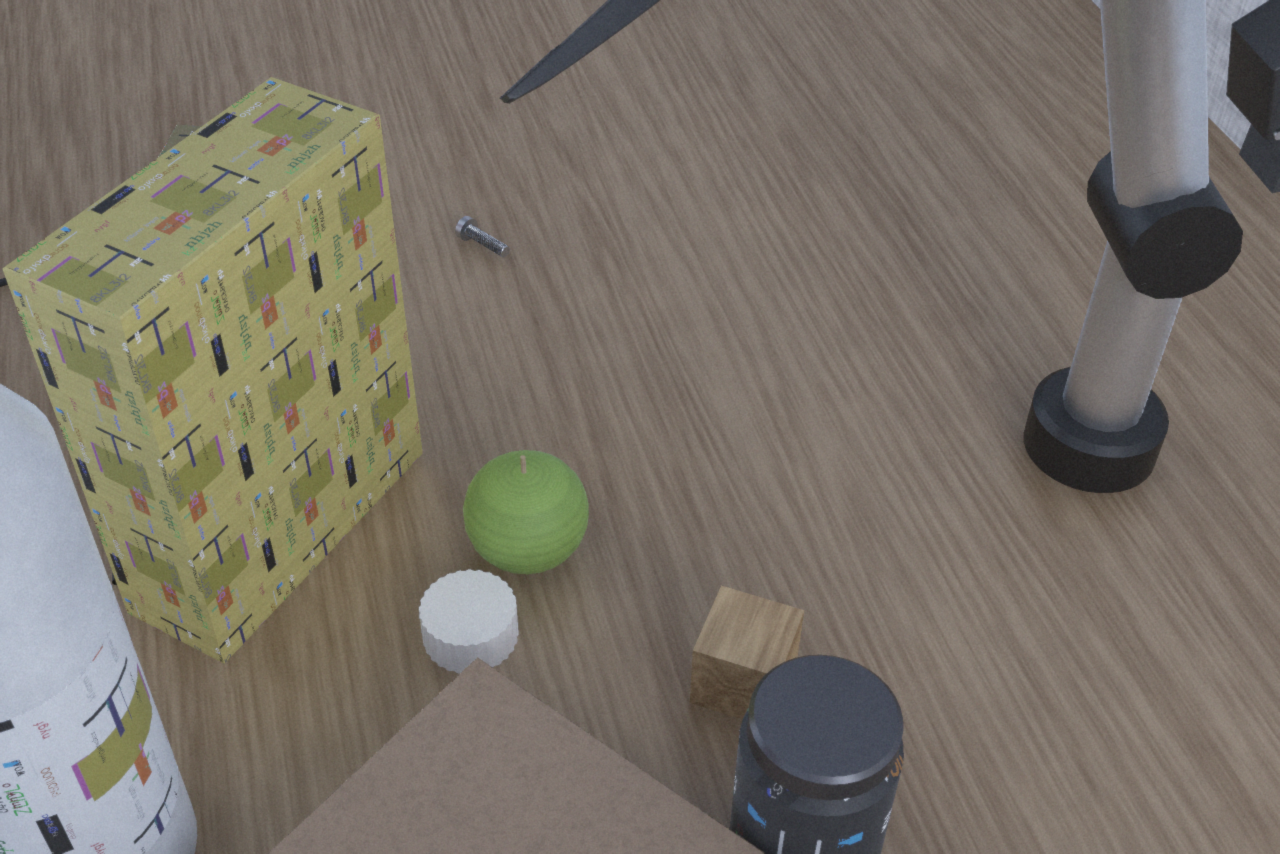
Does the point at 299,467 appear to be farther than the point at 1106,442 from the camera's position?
No

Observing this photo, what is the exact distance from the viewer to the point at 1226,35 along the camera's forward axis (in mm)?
1024

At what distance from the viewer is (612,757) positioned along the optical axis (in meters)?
0.623

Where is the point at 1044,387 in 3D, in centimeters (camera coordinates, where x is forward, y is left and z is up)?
(80.5, -21.8, 2.1)

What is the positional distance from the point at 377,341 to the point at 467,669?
174mm

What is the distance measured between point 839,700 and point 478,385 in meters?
0.344

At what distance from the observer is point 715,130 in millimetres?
1040

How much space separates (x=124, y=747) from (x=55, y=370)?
0.159 metres

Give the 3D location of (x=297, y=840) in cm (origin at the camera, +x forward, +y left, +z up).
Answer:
(59.4, 13.6, -16.4)

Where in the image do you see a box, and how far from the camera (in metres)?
(230, 358), 0.629 metres

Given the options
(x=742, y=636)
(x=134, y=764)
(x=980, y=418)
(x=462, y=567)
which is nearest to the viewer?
(x=134, y=764)

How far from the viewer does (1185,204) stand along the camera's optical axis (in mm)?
671

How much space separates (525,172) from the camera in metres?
1.001

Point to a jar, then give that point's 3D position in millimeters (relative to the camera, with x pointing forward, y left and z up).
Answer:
[818,759], at (563, -67, -125)

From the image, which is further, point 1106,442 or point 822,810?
point 1106,442

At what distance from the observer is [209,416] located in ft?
2.068

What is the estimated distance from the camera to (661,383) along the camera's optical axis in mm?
855

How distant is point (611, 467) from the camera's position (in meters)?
0.807

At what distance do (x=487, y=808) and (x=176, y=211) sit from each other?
273mm
